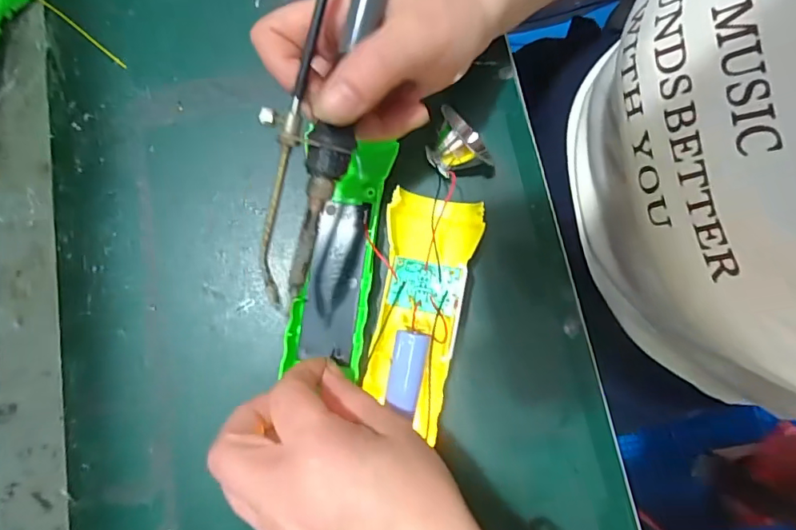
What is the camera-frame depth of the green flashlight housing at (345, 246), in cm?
28.1
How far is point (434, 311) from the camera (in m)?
0.26
